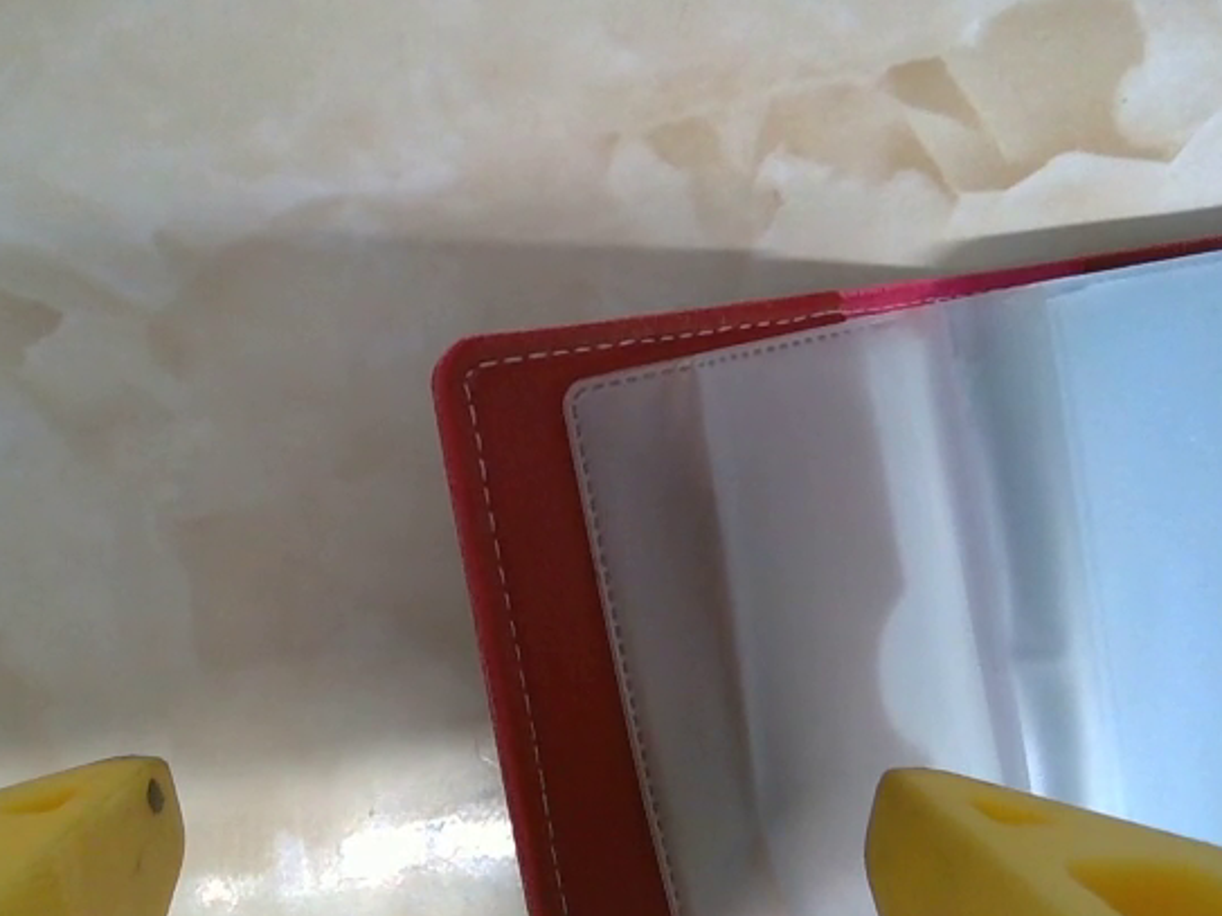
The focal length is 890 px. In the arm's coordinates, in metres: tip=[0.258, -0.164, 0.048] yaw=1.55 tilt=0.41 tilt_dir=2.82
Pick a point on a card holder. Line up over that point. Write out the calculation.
Card holder: pixel (534, 680)
Spot straight below the gripper: (501, 725)
Error right in the image ≈ 0.005 m
Error up in the image ≈ 0.006 m
Image right, in the arm's axes = (cos(yaw), sin(yaw)) = (cos(1.55), sin(1.55)) = (0.021, 1.000)
Image up, in the arm's axes = (-sin(yaw), cos(yaw)) = (-1.000, 0.021)
Move = error right * image right + error up * image up = 0.005 * (0.021, 1.000) + 0.006 * (-1.000, 0.021) = (-0.006, 0.005) m
Goal = tip + move = (0.258, -0.164) + (-0.006, 0.005) = (0.252, -0.159) m
Distance to move = sqrt((-0.006)^2 + 0.005^2) = 0.008 m
Lined up before the move (within 0.02 m)? 0.008 < 0.02, so yes
